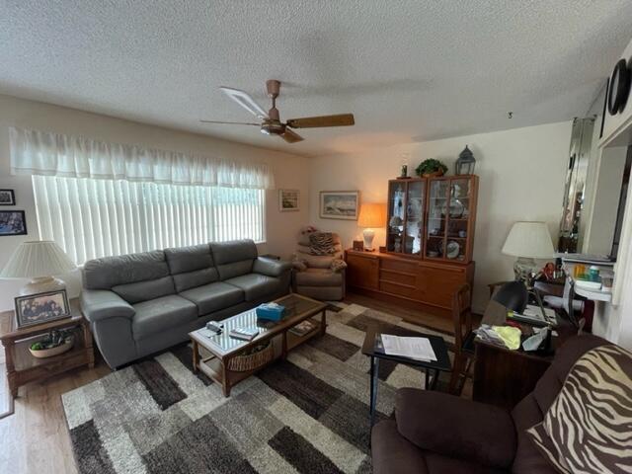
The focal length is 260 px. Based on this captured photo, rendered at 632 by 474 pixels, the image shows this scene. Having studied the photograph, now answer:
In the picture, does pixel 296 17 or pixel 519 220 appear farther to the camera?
pixel 519 220

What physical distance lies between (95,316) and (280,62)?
2.36m

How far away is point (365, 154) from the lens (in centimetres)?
426

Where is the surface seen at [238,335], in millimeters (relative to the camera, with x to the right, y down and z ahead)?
(-636, 806, 2119)

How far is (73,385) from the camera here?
206 cm

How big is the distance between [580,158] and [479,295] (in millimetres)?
1851

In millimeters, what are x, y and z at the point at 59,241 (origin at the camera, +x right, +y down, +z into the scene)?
(-2539, 44, 2559)

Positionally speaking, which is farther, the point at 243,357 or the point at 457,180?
the point at 457,180

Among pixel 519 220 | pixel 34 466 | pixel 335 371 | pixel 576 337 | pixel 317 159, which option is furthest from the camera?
pixel 317 159

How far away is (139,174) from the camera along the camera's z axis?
2934mm

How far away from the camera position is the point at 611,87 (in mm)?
1620

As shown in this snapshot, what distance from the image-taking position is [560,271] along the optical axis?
2.45 m

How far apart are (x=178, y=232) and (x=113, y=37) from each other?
237 centimetres

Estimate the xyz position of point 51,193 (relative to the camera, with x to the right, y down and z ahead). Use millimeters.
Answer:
(-2541, -423, 2484)

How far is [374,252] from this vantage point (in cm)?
402

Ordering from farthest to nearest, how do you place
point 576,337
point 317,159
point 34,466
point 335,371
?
1. point 317,159
2. point 335,371
3. point 34,466
4. point 576,337

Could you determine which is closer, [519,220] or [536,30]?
[536,30]

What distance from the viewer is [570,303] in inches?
60.7

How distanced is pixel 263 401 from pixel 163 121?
9.80 ft

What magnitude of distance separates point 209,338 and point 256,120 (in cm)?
223

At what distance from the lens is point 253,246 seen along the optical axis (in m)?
3.93

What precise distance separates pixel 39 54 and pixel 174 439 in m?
2.49

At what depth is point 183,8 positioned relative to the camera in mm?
1193
